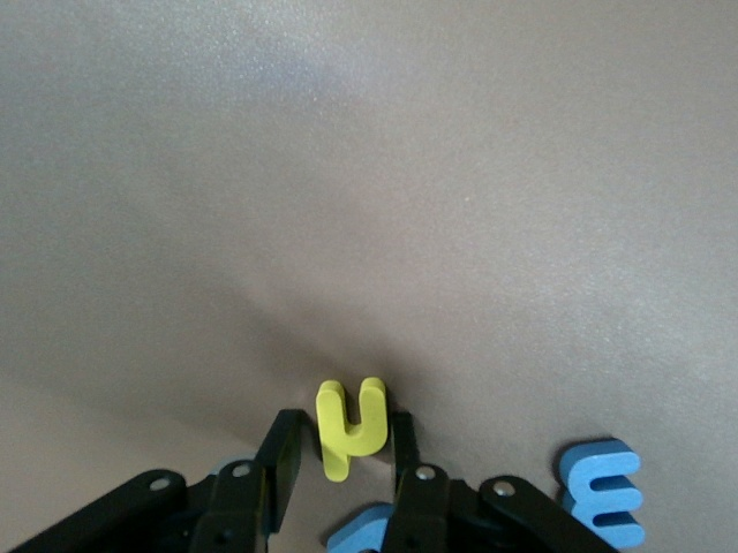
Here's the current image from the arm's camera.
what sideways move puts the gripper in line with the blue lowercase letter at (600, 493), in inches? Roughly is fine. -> right 3 in
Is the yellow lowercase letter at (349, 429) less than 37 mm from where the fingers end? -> yes
